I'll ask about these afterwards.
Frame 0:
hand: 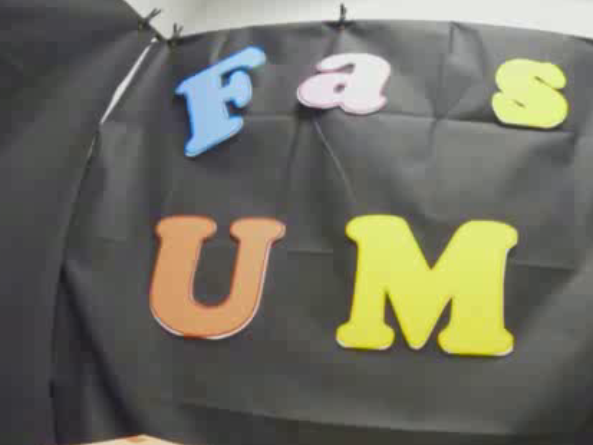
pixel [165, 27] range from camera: 1.508 m
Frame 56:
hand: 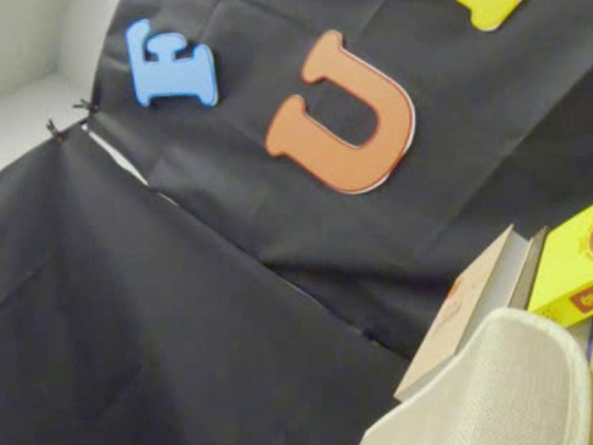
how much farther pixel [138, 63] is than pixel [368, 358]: 0.183 m
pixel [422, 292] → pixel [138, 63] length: 1.058 m
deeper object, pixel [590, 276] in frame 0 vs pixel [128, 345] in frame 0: Pixel [128, 345] in frame 0
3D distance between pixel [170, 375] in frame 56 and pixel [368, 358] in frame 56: 0.458 m
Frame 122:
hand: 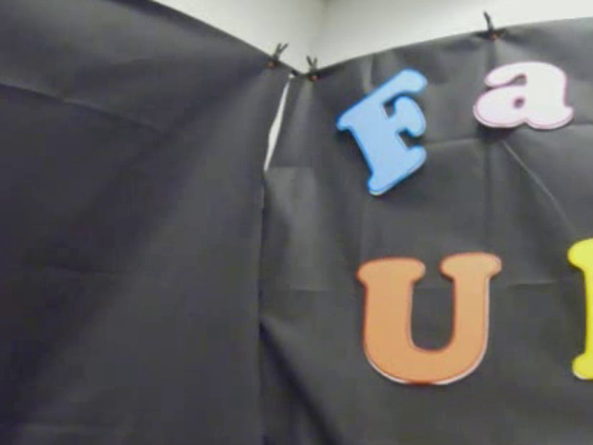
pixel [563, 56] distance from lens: 0.982 m
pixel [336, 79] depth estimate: 1.436 m
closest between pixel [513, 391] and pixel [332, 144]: Pixel [513, 391]
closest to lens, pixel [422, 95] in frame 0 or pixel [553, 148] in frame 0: Pixel [553, 148] in frame 0
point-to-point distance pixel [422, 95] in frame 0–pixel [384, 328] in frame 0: 0.658 m
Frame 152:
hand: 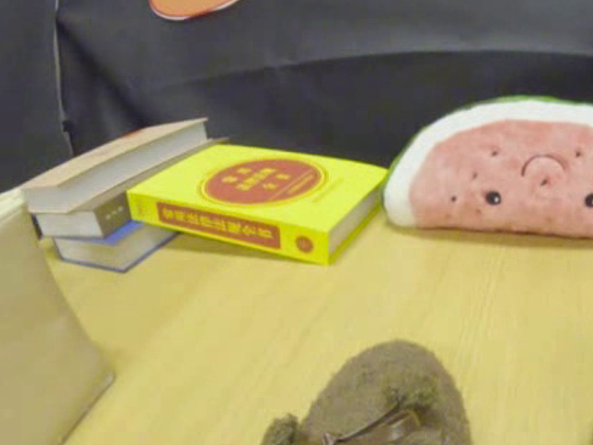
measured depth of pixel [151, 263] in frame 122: 1.023 m
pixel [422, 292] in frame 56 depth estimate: 0.971 m
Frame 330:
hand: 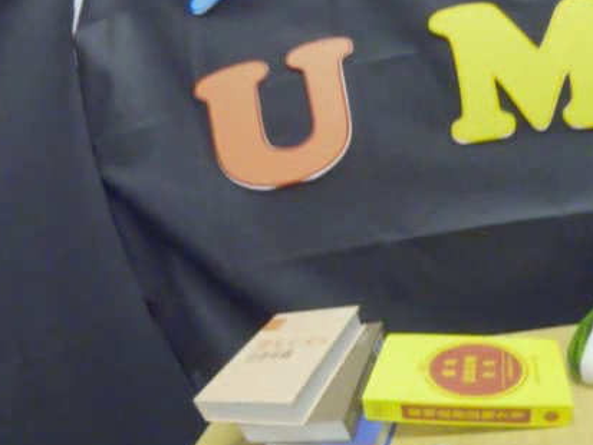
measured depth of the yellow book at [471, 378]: 0.526 m
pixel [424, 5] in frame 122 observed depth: 1.407 m
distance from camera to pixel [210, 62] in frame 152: 0.854 m
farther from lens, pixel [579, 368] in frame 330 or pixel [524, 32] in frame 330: Pixel [524, 32] in frame 330
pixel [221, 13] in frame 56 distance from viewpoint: 0.966 m
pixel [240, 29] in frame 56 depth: 0.958 m
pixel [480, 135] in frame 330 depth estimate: 0.788 m
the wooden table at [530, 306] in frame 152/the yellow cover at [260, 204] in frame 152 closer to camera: The wooden table
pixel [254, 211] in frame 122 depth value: 1.258 m
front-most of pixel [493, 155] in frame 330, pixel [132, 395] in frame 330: Pixel [493, 155] in frame 330
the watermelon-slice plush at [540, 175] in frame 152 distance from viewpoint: 0.377 m
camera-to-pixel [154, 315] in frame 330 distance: 1.039 m
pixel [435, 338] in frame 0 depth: 0.865 m
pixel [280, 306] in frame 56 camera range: 1.069 m
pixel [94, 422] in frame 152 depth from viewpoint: 0.301 m
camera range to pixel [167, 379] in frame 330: 1.011 m
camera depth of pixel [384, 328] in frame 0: 0.902 m
